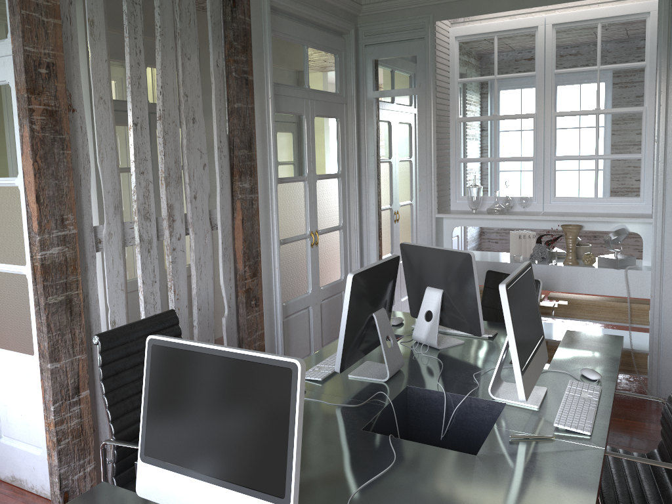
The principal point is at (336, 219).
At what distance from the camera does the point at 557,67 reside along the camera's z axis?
432cm

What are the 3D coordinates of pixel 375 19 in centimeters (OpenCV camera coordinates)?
(31, -158, 459)

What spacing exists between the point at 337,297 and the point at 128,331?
7.98 ft

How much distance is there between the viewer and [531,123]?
4452 millimetres

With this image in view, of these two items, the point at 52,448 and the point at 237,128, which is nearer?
the point at 52,448

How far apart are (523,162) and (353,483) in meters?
3.39

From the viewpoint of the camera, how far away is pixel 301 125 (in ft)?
13.4

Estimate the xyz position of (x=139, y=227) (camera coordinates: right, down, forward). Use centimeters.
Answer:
(-94, 4, 279)

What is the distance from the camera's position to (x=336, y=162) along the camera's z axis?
454 centimetres

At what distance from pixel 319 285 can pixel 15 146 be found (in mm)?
2290

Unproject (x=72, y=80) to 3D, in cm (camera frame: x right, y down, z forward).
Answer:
(-111, -59, 245)

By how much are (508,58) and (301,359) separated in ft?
12.4

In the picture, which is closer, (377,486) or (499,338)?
(377,486)

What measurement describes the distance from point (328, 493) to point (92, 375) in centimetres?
142

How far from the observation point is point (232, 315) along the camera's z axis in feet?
11.3

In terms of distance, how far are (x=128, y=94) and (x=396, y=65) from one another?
245 centimetres

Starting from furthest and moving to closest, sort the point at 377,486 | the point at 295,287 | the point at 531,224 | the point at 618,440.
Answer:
1. the point at 531,224
2. the point at 295,287
3. the point at 618,440
4. the point at 377,486

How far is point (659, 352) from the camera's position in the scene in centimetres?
387

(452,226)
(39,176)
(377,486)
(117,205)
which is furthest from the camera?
(452,226)

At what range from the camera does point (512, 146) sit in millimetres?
4537

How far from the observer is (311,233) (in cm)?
420

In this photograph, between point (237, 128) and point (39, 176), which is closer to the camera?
point (39, 176)

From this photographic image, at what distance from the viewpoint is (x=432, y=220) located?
453 centimetres
